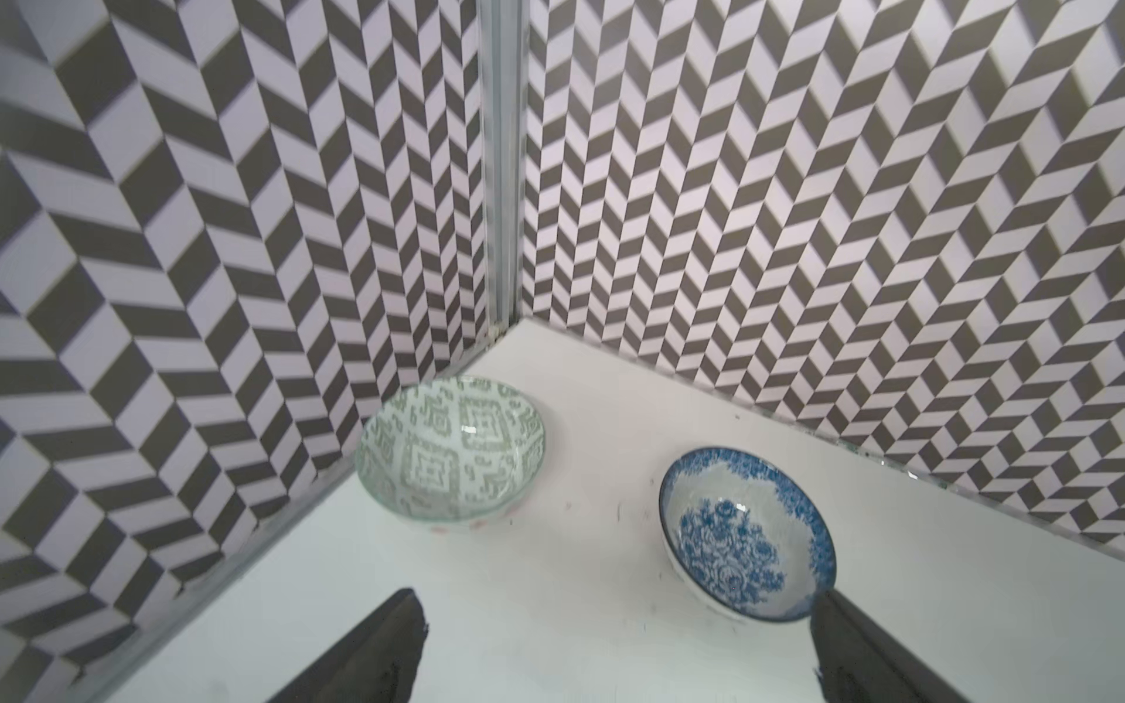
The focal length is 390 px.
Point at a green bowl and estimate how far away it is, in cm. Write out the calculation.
Pixel: (450, 450)
Endpoints: (436, 379), (463, 521)
Size in the image = sqrt((463 - 436)^2 + (521 - 379)^2) = 145 px
True size ≈ 12.6 cm
Depth = focal length * true size / size in the image = 390 * 12.6 / 145 = 33.9 cm
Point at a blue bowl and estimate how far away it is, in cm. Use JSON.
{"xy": [749, 535], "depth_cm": 32.5}
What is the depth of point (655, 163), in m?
0.400
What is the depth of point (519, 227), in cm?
50.2
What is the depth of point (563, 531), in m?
0.310
